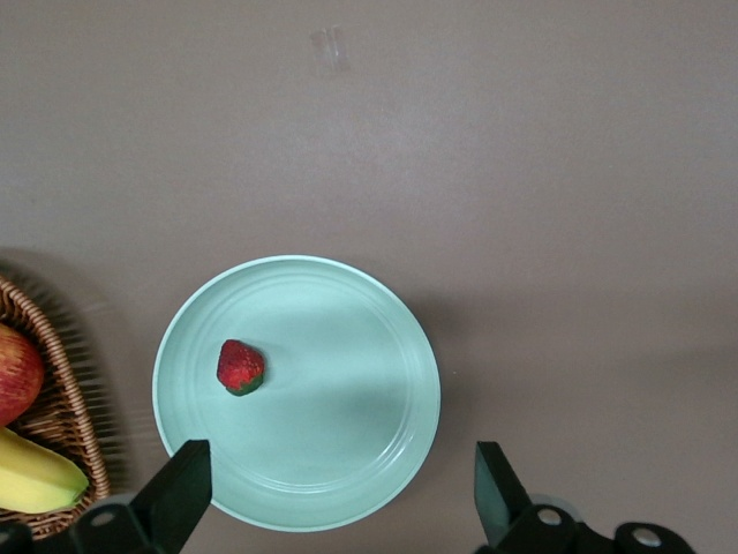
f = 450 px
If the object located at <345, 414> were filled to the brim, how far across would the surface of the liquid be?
19.0cm.
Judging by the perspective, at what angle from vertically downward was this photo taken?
6°.
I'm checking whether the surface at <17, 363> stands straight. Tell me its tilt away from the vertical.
11°.
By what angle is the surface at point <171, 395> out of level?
46°.
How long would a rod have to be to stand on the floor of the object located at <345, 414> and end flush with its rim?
2.1cm.
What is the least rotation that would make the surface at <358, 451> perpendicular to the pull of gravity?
4°.
